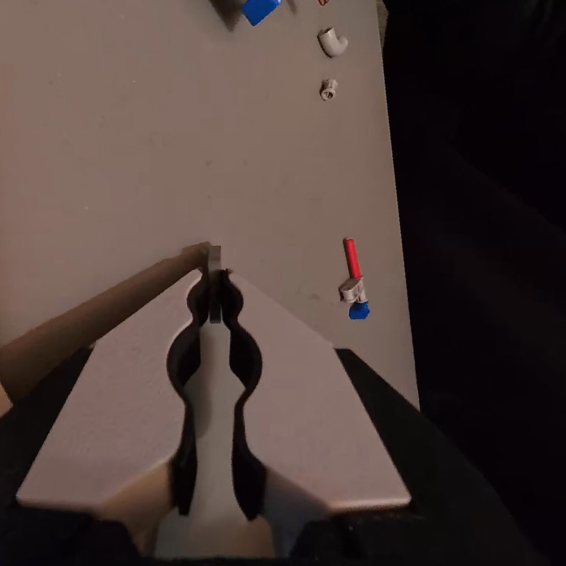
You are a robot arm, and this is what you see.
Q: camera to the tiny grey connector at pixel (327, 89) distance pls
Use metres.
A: 0.227 metres
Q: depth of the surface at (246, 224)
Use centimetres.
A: 17.4 centimetres
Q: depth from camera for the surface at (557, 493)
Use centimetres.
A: 28.4 centimetres
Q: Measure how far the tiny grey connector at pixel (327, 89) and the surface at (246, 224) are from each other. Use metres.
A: 0.099 metres
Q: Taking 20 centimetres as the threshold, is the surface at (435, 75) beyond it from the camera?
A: yes
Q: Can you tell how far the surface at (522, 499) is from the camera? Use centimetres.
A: 30.0 centimetres
